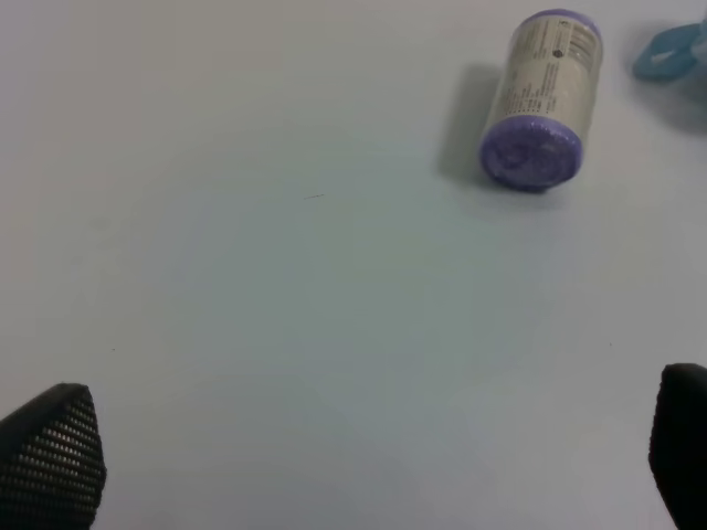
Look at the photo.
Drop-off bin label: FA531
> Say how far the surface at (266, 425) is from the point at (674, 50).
0.387 m
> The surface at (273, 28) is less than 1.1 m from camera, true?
yep
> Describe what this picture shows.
A purple roll with a pale printed label lies on a plain white surface, with part of a blue object at the upper right edge and dark gripper fingers at the lower corners.
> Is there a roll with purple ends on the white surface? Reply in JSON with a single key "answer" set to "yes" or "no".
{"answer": "yes"}
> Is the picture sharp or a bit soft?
The picture is a bit soft, and the small print on the label is hard to read.
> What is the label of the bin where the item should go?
The item should go in the bin labelled FA531.
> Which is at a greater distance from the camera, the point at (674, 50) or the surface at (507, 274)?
the point at (674, 50)
